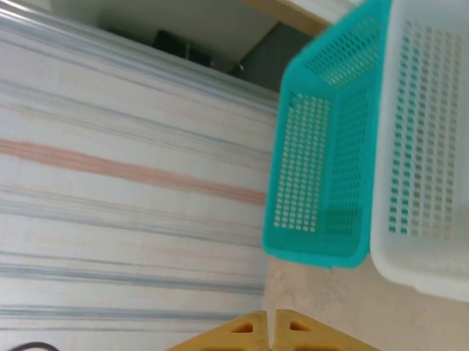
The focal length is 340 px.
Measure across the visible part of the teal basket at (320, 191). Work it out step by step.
Real span ≈ 35.4 cm
Edges: (314, 265), (334, 26)
Span in the image = sqrt((334 - 314)^2 + (265 - 26)^2) = 240 px
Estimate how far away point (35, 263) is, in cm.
64.0
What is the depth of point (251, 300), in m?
0.840
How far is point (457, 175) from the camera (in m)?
0.383
